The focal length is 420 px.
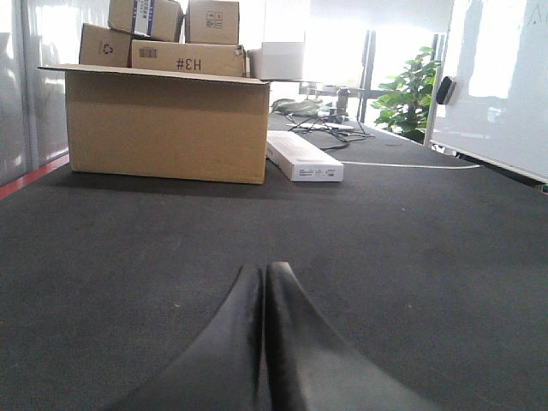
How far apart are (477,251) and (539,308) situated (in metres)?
0.177

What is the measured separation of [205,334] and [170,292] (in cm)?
44.5

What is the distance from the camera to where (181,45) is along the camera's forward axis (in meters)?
0.942

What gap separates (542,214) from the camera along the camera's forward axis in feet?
3.066

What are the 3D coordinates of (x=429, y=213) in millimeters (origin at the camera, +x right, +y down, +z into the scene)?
(345, 56, 879)

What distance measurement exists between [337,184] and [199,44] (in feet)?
1.537

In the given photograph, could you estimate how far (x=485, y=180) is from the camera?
123.0 cm

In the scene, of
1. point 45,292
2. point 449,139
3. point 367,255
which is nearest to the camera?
point 45,292

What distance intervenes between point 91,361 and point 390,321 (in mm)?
312

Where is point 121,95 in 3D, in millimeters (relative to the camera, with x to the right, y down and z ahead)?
(-306, -197, 922)

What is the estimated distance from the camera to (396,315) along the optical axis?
491mm

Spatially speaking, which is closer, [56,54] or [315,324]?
[315,324]

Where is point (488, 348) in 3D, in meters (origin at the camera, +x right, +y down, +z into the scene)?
(0.234, 0.168, 0.440)

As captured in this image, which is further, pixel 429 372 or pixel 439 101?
pixel 439 101

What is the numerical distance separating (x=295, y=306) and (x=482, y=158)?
1.564 m

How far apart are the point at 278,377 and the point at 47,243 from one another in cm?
61.8

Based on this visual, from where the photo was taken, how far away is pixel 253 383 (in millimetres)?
65

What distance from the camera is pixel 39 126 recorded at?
1.065 m

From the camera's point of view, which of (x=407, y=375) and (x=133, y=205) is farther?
(x=133, y=205)

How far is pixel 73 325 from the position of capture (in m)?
0.430

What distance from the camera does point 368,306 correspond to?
50.6cm

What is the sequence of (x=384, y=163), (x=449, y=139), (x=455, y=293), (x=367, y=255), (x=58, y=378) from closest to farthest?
(x=58, y=378) → (x=455, y=293) → (x=367, y=255) → (x=384, y=163) → (x=449, y=139)

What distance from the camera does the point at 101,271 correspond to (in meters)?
0.543
